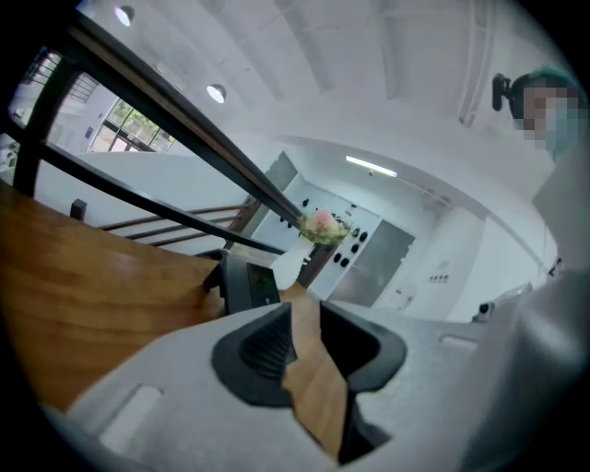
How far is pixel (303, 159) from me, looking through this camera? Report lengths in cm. About 363.6 cm.
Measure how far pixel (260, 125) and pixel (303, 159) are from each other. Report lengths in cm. About 144.3 cm.
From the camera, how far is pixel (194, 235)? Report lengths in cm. About 160.5 cm.
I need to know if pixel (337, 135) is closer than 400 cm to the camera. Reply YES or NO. YES.
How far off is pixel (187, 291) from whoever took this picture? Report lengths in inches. About 8.0 in.
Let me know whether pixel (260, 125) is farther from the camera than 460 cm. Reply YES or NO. NO.
